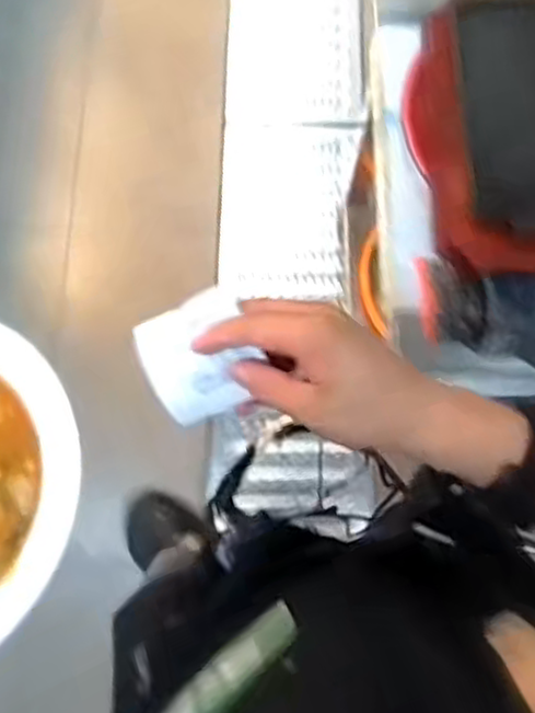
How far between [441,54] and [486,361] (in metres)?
0.281

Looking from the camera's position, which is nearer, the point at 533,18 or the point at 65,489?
the point at 65,489

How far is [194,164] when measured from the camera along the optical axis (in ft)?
4.978

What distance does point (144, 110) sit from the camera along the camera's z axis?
153.1 centimetres

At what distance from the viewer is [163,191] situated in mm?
1525

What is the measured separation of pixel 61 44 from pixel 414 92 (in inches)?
43.73

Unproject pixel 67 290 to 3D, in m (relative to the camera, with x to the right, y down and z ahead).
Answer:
(-0.396, -0.139, 1.519)

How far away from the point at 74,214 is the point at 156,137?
0.229m

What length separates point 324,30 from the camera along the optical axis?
5.297ft

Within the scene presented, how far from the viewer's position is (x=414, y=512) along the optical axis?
47.5 centimetres

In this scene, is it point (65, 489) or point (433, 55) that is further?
point (433, 55)

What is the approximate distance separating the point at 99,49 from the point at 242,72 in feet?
1.063

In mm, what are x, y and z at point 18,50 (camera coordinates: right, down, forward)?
(-531, -643, 1512)

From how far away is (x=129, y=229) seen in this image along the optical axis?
5.020 feet

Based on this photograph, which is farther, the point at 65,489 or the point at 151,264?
the point at 151,264

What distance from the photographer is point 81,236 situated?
1529 mm

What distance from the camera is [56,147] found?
5.113ft

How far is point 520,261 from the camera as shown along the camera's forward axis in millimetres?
667

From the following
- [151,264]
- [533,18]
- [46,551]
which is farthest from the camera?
[151,264]

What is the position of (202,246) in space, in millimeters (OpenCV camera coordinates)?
(-130, -225, 1510)

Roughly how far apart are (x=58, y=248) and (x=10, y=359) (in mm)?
1103

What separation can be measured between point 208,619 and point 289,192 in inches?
43.82

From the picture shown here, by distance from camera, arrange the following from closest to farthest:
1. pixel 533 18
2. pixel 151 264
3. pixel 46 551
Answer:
pixel 46 551, pixel 533 18, pixel 151 264
